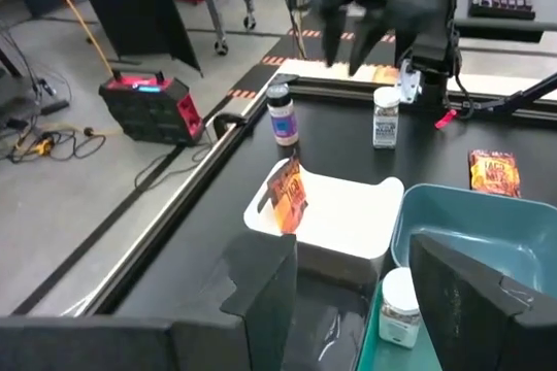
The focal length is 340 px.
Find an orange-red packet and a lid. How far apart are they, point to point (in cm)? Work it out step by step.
Orange-red packet: pixel (285, 192), depth ≈ 46.2 cm
Lid: pixel (399, 298), depth ≈ 32.5 cm
Gap across the image ≈ 16.3 cm
Depth gap = 46.2 - 32.5 = 13.7 cm
Distance = sqrt(gap across the image^2 + depth gap^2) = sqrt(16.3^2 + 13.7^2) = 21.3 cm
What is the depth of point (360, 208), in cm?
52.3
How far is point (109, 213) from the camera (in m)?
1.77
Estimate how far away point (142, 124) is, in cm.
204.9
